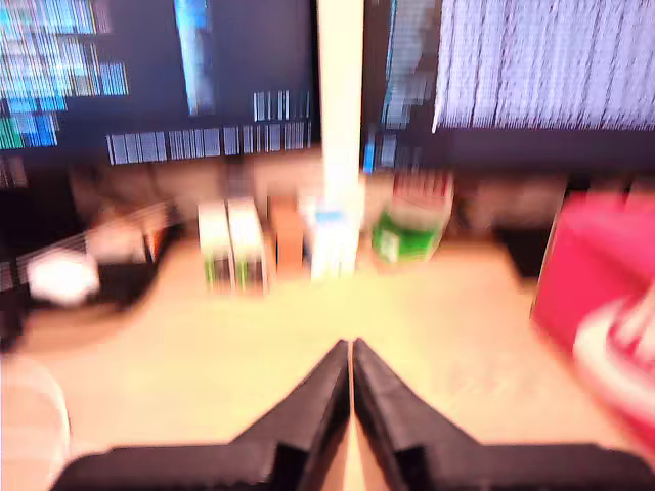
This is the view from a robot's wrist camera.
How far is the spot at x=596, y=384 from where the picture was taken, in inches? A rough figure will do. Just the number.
14
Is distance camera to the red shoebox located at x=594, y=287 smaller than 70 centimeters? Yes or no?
yes
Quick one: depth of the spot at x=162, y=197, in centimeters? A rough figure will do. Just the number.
62
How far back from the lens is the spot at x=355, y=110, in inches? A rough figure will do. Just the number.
23
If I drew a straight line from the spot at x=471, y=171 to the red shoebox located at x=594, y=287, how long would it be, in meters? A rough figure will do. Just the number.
0.20
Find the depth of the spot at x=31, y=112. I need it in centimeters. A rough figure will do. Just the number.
44
